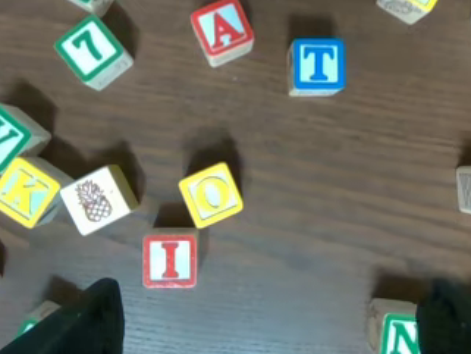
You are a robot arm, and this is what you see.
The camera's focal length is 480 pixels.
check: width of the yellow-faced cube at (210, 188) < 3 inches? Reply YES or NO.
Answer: YES.
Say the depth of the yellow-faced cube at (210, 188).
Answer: Around 274 millimetres.
